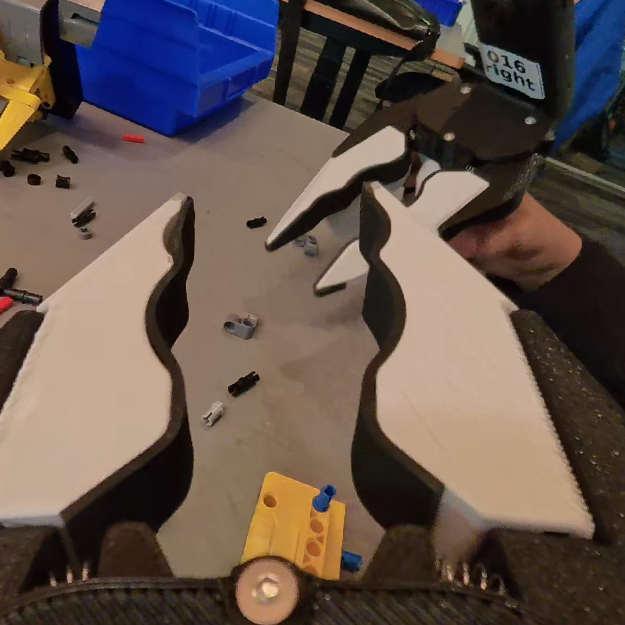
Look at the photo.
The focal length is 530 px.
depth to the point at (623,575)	6.4 cm
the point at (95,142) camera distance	36.9 cm
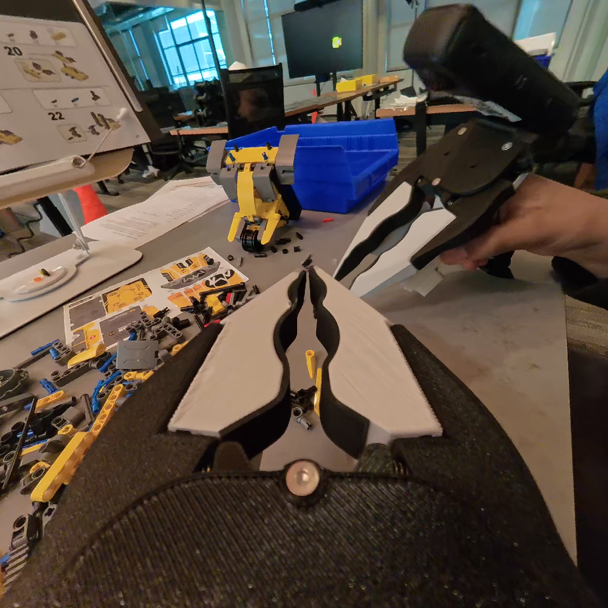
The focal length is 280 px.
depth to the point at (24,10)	28.0 cm
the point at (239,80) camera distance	171.5 cm
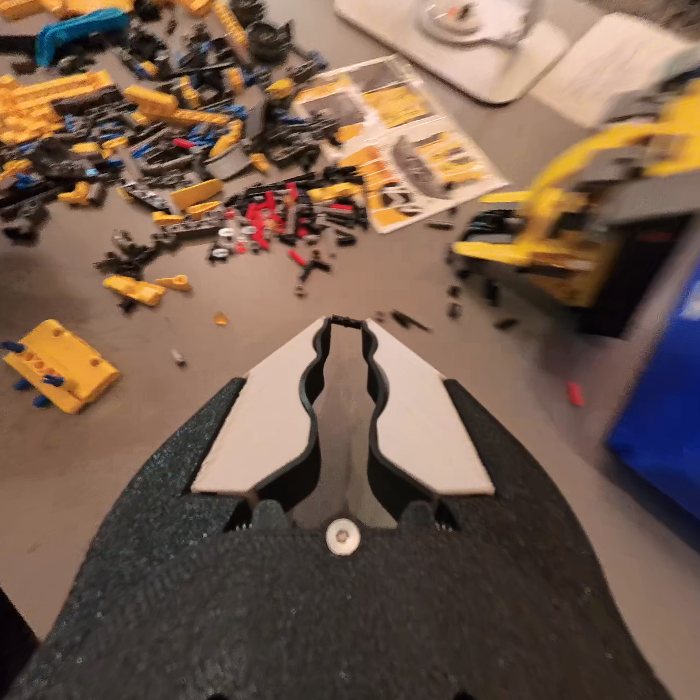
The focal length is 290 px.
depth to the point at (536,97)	30.1 cm
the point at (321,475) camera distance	17.3 cm
